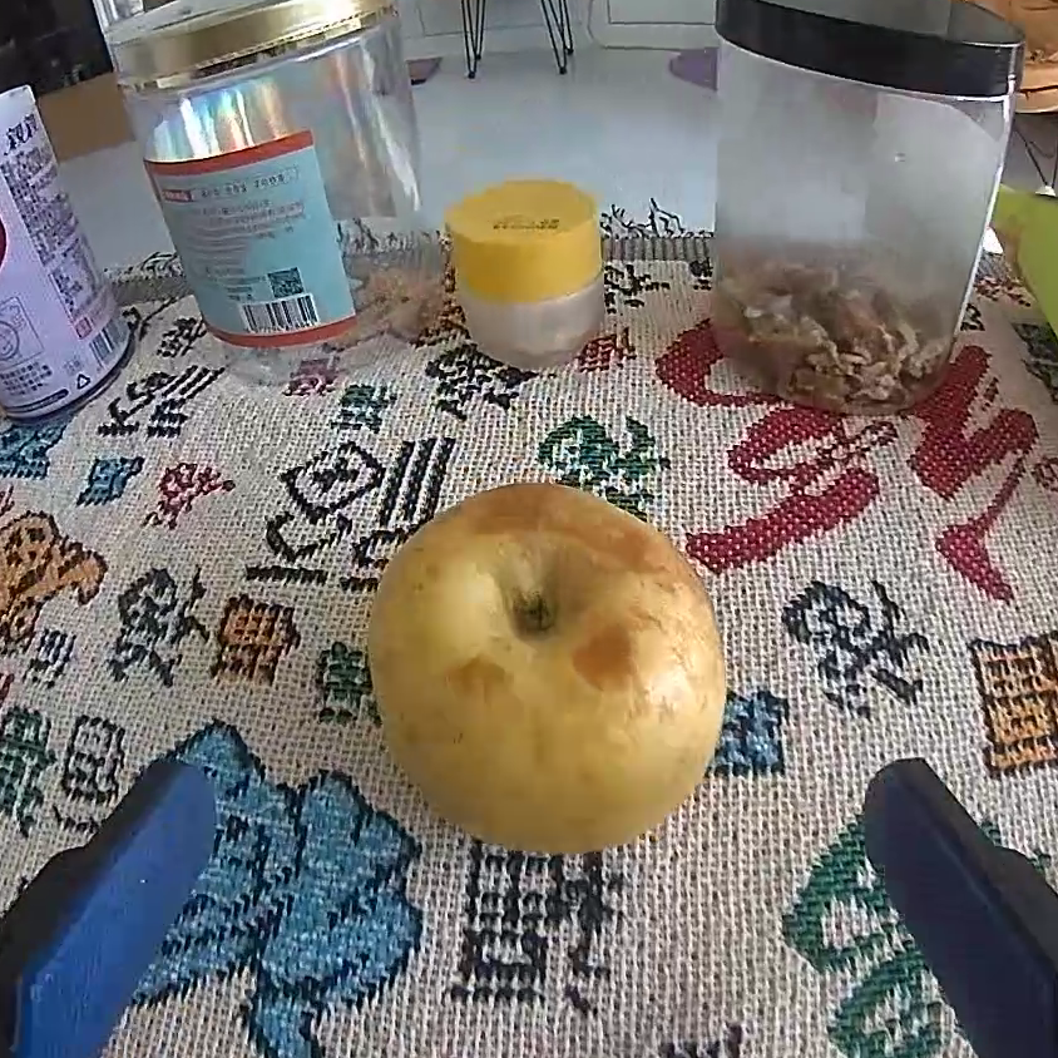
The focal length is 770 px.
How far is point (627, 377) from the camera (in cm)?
22.6
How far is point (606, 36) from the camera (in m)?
2.000
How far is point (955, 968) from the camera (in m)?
0.072
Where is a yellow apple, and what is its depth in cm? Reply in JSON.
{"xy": [548, 667], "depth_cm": 11.4}
